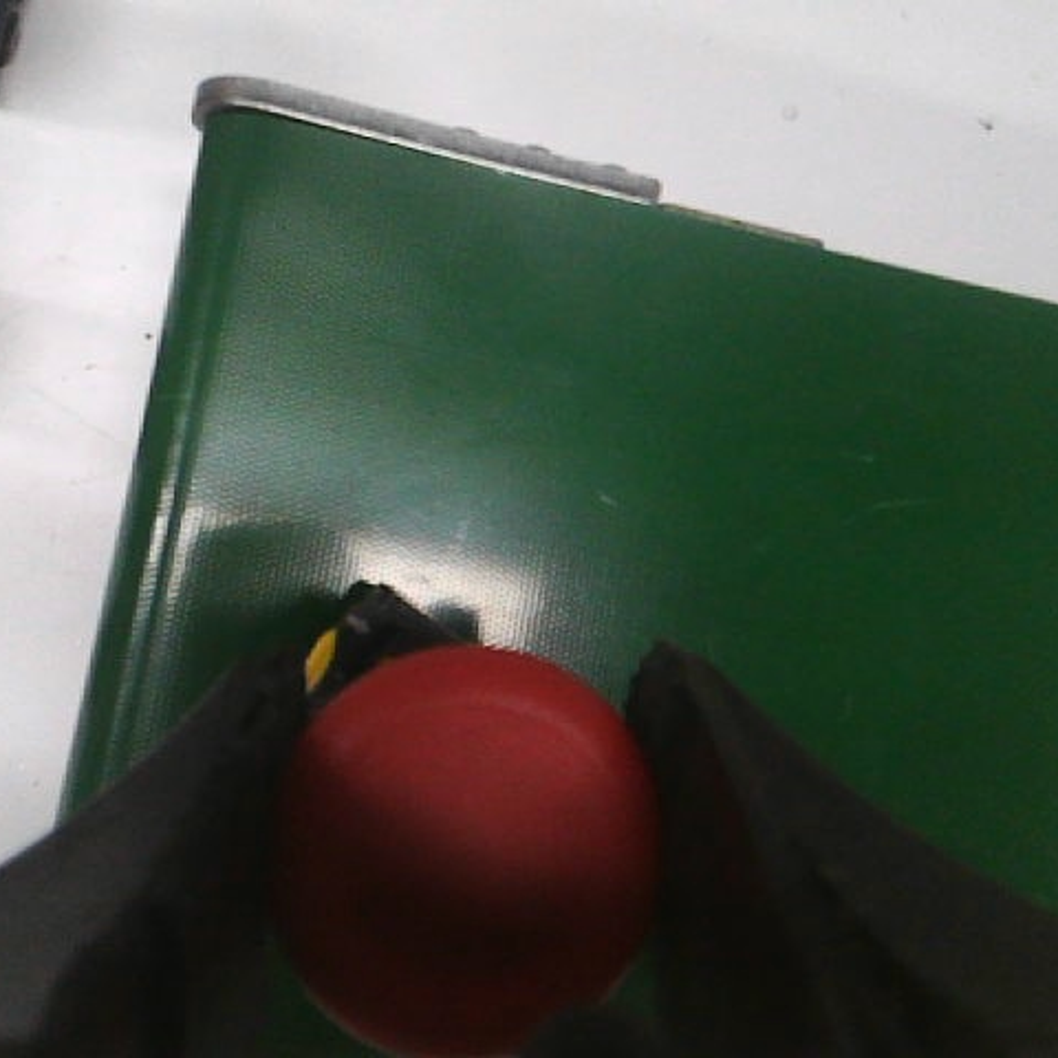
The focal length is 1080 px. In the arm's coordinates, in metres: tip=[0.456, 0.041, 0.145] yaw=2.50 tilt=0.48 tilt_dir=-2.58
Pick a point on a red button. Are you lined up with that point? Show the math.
Red button: at (463, 880)
Where the gripper would land: (465, 793)
Error right in the image ≈ -0.004 m
Error up in the image ≈ -0.005 m
Image right, in the arm's axes = (cos(yaw), sin(yaw)) = (cos(2.50), sin(2.50)) = (-0.801, 0.598)
Image up, in the arm's axes = (-sin(yaw), cos(yaw)) = (-0.598, -0.801)
Move = error right × image right + error up × image up = -0.004 × (-0.801, 0.598) + (-0.005) × (-0.598, -0.801) = (0.006, 0.002) m
New position = tip + move = (0.456, 0.041) + (0.006, 0.002) = (0.462, 0.043) m
Length of the move = √(0.006² + 0.002²) = 0.006 m
Lined up (within 0.02 m)? 0.006 < 0.02, so yes
